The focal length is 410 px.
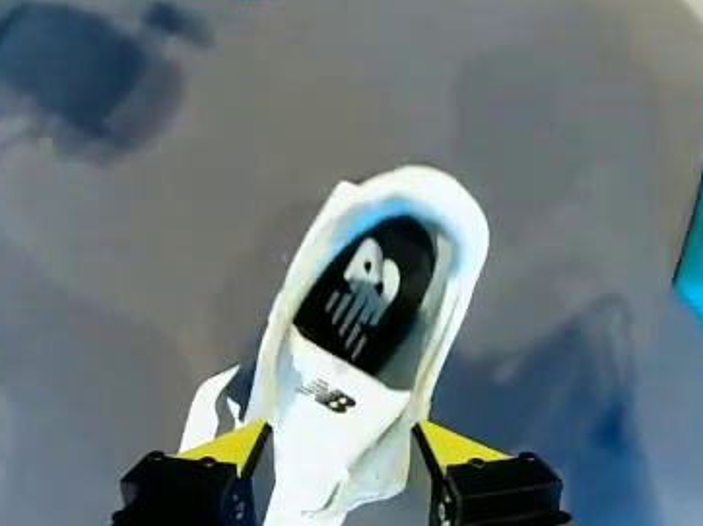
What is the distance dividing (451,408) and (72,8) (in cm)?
43.8

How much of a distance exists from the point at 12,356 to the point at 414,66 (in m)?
0.375

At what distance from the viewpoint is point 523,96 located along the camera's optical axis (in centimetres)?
26.2

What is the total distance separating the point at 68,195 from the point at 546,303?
34.9 centimetres

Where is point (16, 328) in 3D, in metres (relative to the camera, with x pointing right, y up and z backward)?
(-0.260, -0.050, -0.237)

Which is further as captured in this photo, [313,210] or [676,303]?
[676,303]

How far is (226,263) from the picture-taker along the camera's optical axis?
24.9 centimetres

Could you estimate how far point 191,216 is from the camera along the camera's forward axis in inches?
9.72

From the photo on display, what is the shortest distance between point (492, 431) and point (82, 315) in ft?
0.993

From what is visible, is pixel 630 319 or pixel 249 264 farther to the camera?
pixel 630 319

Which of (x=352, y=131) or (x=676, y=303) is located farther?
(x=676, y=303)

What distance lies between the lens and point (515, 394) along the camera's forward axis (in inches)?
10.39

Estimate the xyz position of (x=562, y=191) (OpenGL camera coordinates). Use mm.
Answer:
(152, 52, -265)

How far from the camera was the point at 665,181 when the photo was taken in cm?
27.3

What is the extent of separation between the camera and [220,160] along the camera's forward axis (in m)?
0.248

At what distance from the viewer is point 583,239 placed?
0.874 feet

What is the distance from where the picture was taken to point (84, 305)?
242mm

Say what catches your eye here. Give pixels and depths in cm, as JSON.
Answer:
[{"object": "shoe tongue", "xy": [327, 396], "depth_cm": 15.3}]
